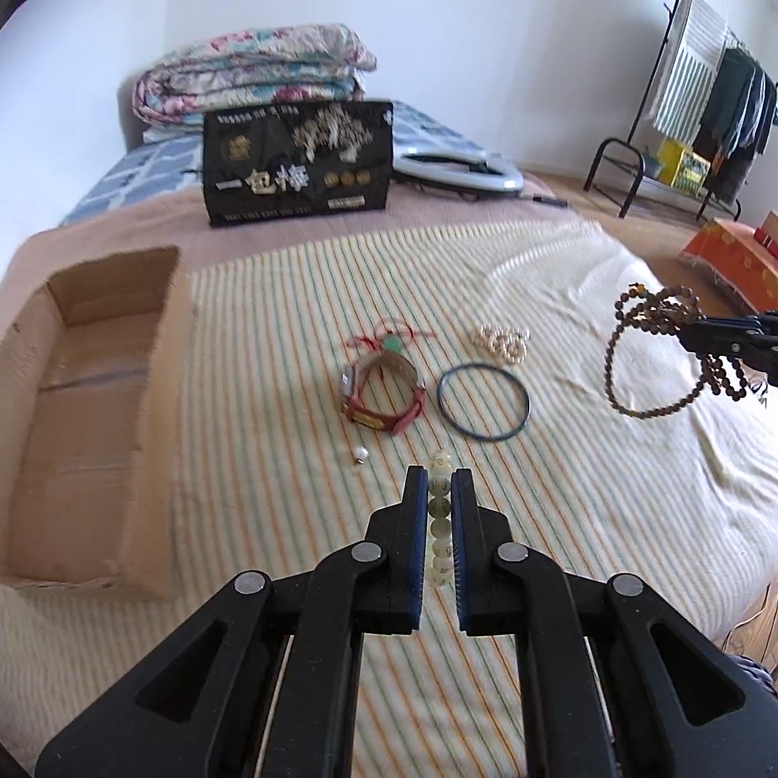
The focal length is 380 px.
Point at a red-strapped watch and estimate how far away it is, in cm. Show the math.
Location: (355, 375)
Opposite edges: (340, 382), (425, 399)
Size in pixels = √((425 - 340)² + (399 - 382)²) = 87 px
Physical size ≈ 5.6 cm
Distance = focal length · physical size / size in pixels = 380 · 5.6 / 87 = 24.5 cm
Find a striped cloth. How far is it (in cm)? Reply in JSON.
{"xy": [686, 500], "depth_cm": 24.7}
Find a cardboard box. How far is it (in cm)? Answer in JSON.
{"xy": [727, 245], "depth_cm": 121.2}
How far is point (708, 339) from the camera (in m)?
0.182
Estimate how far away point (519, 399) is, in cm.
28.3
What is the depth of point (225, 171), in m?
0.334
